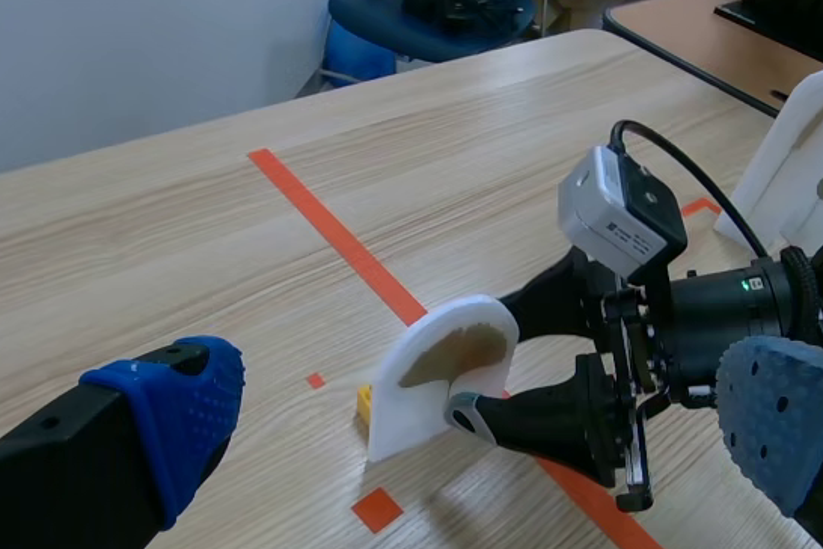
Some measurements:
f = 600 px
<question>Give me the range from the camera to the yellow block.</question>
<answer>13.6 inches</answer>
